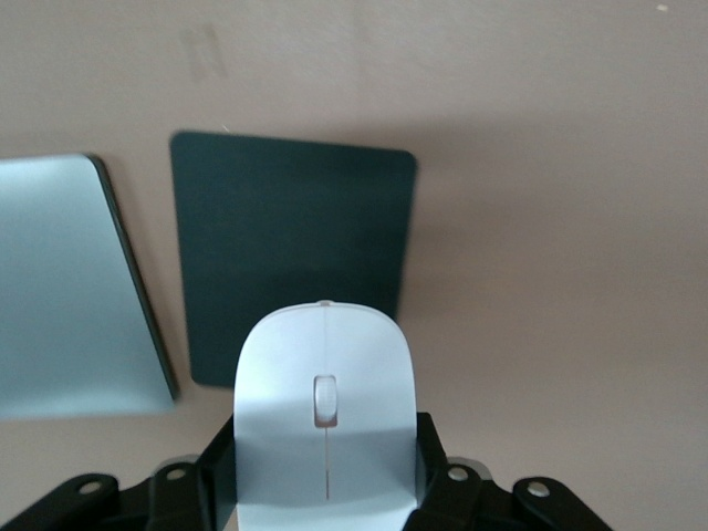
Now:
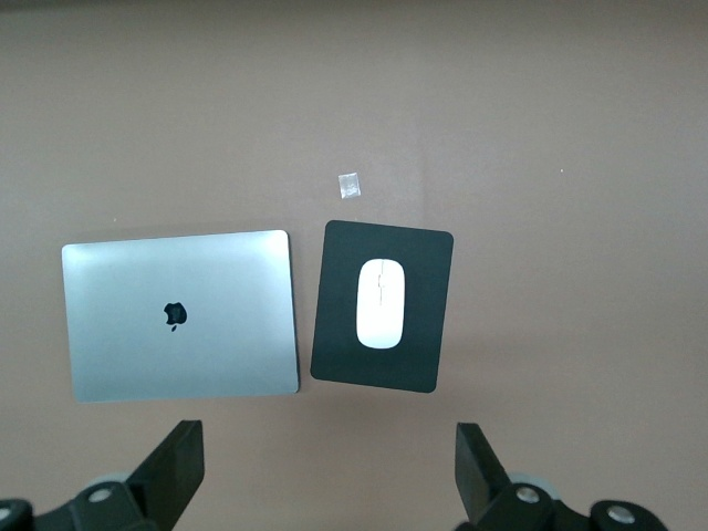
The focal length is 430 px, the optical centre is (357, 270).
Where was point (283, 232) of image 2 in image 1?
[86, 160]
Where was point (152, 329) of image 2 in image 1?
out of view
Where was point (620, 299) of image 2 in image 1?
out of view
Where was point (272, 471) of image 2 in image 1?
hidden
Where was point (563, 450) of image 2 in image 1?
[566, 467]
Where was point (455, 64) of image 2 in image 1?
out of view
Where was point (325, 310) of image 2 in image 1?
[197, 291]
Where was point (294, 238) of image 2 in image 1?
[116, 168]
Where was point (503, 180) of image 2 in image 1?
[528, 37]
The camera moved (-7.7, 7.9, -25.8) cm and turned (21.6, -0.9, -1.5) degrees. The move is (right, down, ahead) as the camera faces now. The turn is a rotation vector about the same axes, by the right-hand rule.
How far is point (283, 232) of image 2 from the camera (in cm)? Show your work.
Match in image 1: (86, 160)
Lens distortion: small
With the camera's turn undone = (86, 160) rotated by (-21.6, 0.9, 1.5) degrees = (103, 318)
Disparity in x = 103 - 283 = -180 px
Pixels from centre = 103 - 357 = -254 px
Depth = (focal length · move right - pixels from centre · move ahead) / disparity = (430 · (-7.7) - (-254) · (-25.8)) / (-180) = (-3311 - 6553.2) / (-180) = -9864.2 / (-180) = 54.8 cm
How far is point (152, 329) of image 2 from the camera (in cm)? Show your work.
Match in image 1: out of view, so can't triangulate
Depth ≈ 56.2 cm
